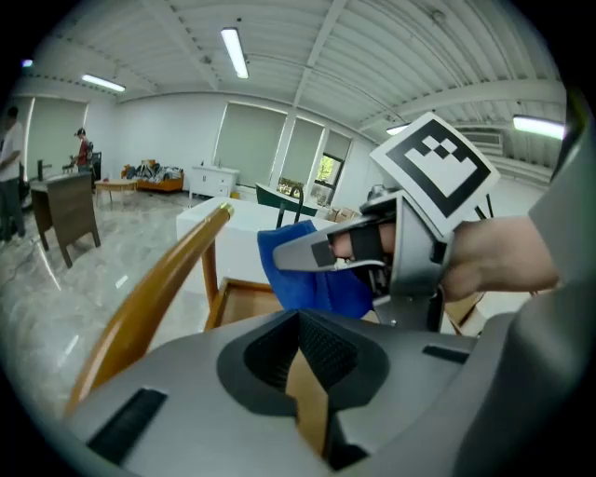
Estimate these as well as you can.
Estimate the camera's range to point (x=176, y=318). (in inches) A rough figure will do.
26 inches.
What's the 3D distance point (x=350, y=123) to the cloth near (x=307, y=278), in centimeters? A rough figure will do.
Straight line: 424 centimeters.
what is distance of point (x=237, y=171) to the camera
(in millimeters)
Depth: 2979 millimeters.
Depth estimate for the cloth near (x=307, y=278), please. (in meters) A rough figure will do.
Approximately 0.13 meters.
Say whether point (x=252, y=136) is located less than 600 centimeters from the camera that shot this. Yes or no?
Yes
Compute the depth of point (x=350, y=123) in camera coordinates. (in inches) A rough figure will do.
Around 112 inches.
